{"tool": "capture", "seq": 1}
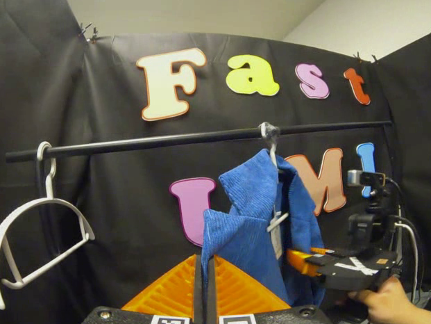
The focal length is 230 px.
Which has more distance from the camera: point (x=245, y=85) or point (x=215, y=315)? Point (x=245, y=85).
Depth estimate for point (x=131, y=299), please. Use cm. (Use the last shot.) ~54.5 cm.
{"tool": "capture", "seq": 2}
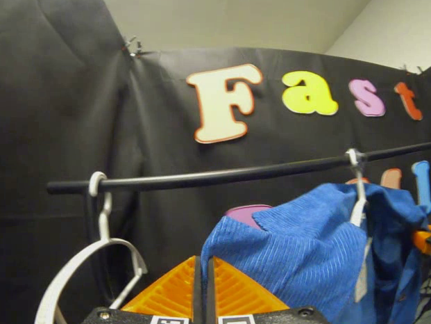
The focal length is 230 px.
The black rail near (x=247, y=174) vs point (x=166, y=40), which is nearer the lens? The black rail near (x=247, y=174).
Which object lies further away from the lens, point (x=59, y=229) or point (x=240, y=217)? Point (x=240, y=217).
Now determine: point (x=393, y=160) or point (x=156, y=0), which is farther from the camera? Point (x=156, y=0).
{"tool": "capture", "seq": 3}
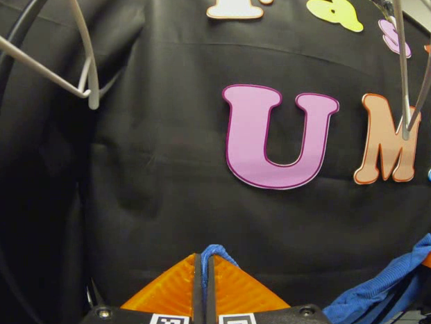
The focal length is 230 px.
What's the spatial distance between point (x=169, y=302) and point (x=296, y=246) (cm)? ~53.3 cm.
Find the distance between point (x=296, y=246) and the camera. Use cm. ~52.6 cm.
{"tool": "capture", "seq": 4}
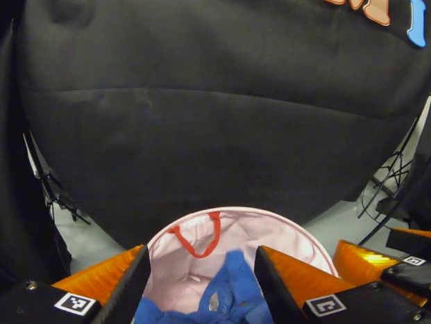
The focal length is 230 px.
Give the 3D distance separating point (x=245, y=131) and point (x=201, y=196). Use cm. ~24.1 cm.
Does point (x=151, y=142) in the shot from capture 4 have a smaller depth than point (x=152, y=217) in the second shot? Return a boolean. True
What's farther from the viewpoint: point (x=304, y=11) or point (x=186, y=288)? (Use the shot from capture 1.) Point (x=304, y=11).
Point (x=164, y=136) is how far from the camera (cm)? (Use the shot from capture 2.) ~70.4 cm.
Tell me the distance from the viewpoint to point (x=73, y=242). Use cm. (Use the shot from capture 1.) ~48.7 cm.
